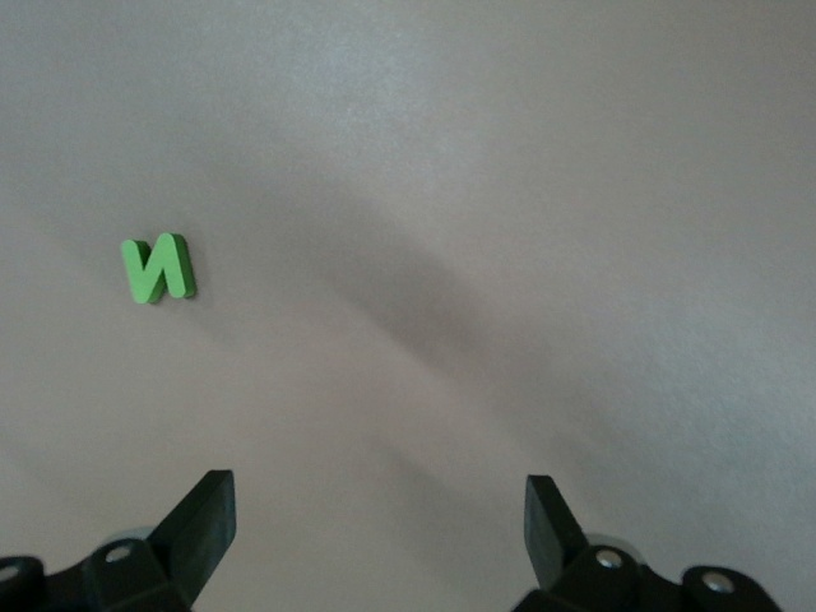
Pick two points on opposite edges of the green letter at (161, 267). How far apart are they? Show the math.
Physical span ≈ 3.4 cm
Endpoints: (126, 274), (190, 262)
Span in pixels = √((190 - 126)² + (274 - 262)²) = 65 px
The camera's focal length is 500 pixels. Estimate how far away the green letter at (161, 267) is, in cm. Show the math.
Distance = focal length × physical span / span in pixels = 500 × 3.4 / 65 = 26.2 cm
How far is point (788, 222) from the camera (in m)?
0.201
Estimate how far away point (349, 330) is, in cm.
24.1
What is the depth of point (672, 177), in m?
0.205
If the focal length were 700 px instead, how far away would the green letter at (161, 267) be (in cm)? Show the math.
Distance = focal length × physical span / span in pixels = 700 × 3.4 / 65 = 36.6 cm
